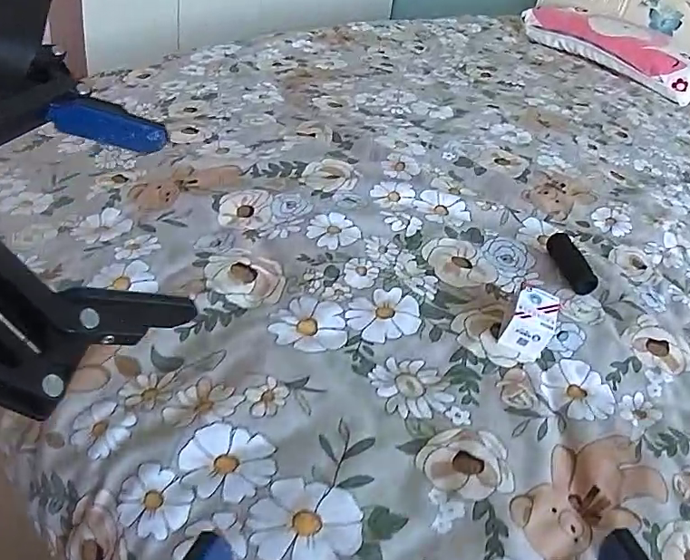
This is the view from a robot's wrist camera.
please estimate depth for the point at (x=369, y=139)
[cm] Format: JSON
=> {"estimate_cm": 85.9}
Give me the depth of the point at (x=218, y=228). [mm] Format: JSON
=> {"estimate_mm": 652}
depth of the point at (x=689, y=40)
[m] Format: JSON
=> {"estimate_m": 1.607}
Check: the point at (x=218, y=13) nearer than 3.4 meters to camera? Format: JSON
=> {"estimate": true}
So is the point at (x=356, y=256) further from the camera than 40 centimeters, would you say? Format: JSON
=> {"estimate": true}
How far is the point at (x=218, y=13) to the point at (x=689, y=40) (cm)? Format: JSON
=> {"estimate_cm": 183.2}
